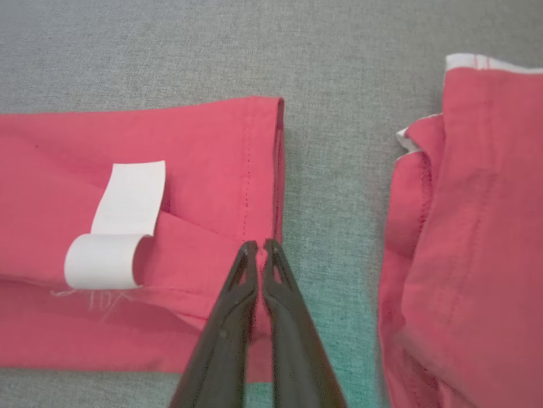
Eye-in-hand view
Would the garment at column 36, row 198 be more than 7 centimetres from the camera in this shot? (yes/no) Yes.
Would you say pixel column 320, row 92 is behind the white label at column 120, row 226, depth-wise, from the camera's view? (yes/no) Yes.
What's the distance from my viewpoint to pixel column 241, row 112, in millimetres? 134
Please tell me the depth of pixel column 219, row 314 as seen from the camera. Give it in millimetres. 68
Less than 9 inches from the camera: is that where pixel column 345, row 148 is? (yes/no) Yes.
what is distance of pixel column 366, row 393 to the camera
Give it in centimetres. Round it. 11
